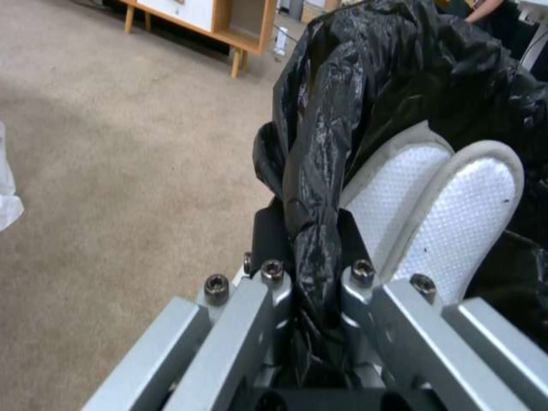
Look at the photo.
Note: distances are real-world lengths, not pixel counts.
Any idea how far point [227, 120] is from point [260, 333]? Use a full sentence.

The segment joining point [227, 120] and point [260, 333] has a length of 1271mm.

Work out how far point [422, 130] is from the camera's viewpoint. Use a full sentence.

The picture puts point [422, 130] at a depth of 181mm.

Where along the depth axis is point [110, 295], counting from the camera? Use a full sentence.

Along the camera's viewing axis, point [110, 295] is 588mm out.

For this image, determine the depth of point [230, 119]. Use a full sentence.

Point [230, 119] sits 1297mm from the camera.

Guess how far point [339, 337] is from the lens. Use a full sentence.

Measured from the camera, point [339, 337] is 89mm away.

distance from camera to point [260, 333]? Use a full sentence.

From the lens, point [260, 333] is about 78mm away.

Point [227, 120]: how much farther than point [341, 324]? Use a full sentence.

The depth offset of point [227, 120] relative to point [341, 324] is 1200mm.

